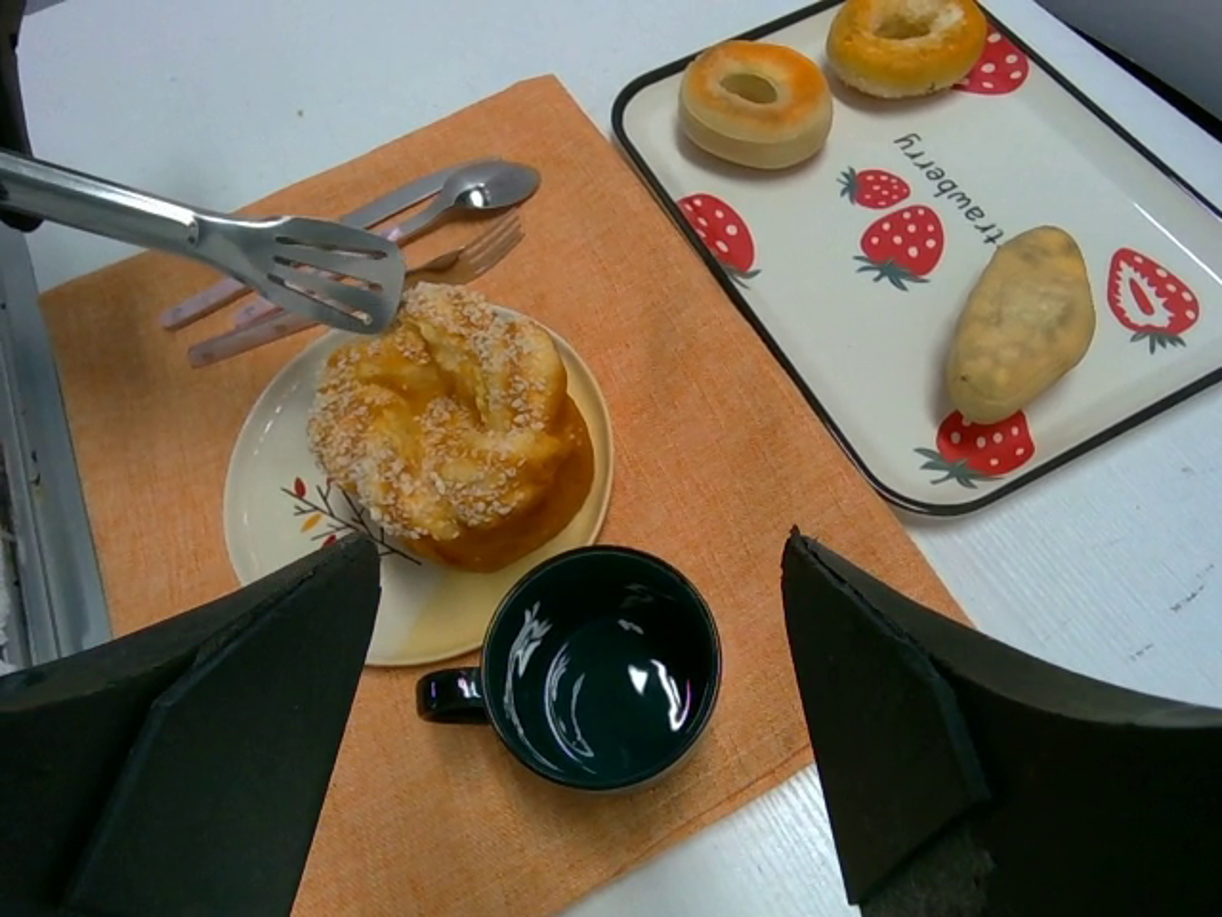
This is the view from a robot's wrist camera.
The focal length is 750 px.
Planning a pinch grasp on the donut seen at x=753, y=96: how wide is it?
approx. 9.1 cm

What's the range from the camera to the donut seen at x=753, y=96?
approx. 46.4 cm

